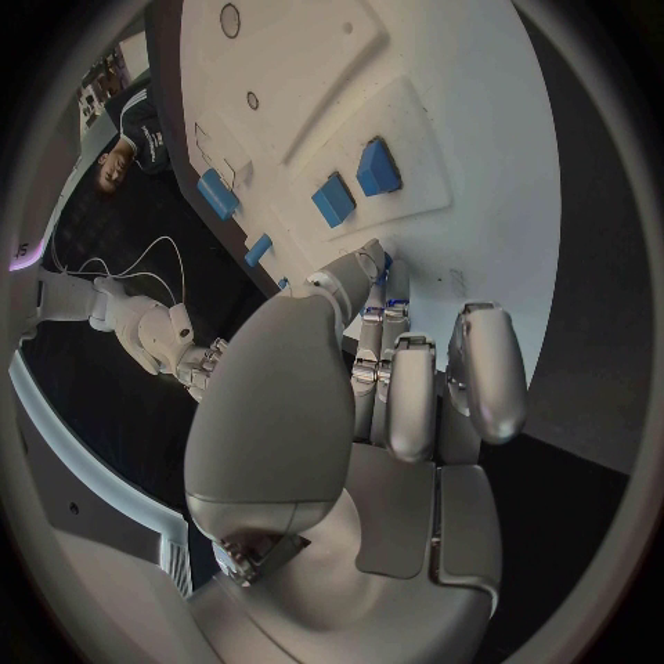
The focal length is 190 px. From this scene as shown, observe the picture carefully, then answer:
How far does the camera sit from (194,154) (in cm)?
19.7

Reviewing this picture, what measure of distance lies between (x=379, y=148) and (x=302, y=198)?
85 mm

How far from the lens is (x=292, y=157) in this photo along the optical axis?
120 millimetres

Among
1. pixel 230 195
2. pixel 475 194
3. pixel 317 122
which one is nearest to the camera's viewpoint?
pixel 475 194

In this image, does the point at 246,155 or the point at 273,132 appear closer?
the point at 273,132

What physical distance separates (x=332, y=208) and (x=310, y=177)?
3.5 cm

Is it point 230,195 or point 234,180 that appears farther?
point 230,195

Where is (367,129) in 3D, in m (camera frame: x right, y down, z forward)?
(0.015, -0.078, 0.070)

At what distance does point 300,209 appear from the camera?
14.9 centimetres

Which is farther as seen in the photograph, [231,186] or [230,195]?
[230,195]

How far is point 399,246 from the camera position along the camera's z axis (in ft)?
0.404

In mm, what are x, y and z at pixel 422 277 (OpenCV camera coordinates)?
(63, -33, 128)

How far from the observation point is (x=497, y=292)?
3.55 inches

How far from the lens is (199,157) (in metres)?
0.191

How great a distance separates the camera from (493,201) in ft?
0.198

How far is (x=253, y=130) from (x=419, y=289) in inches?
6.90

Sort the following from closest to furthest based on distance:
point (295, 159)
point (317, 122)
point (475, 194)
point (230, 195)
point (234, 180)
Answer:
1. point (475, 194)
2. point (317, 122)
3. point (295, 159)
4. point (234, 180)
5. point (230, 195)

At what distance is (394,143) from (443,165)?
2.3 cm

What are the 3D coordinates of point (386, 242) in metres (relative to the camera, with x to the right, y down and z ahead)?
(0.037, -0.052, 0.128)

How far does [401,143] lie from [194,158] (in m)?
0.336

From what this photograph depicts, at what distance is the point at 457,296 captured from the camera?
0.116m

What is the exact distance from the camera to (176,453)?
2.838ft

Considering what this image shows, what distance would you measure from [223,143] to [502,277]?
24.6cm
